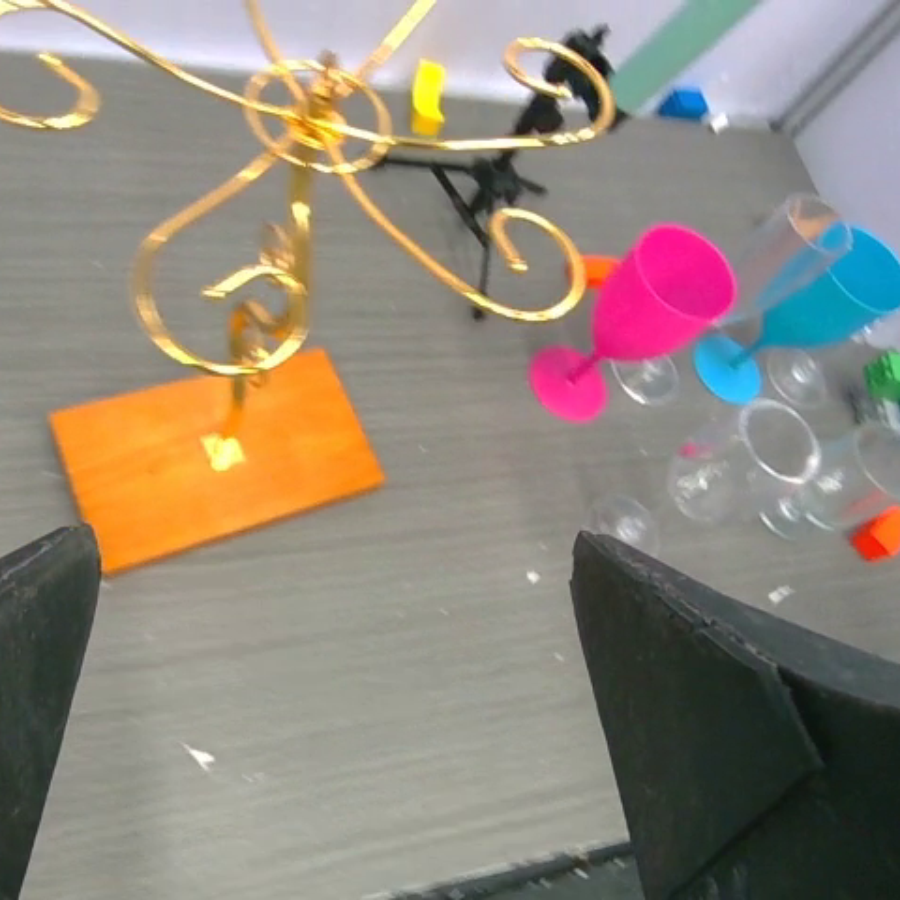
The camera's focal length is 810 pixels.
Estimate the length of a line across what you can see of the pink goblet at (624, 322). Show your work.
Real size ≈ 18.2 cm
Endpoints: (537, 394), (715, 248)
Size in pixels = sqrt((715 - 537)^2 + (394 - 248)^2) = 230 px
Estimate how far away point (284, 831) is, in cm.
49.9
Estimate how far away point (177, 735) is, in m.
0.505
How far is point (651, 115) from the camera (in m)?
0.942
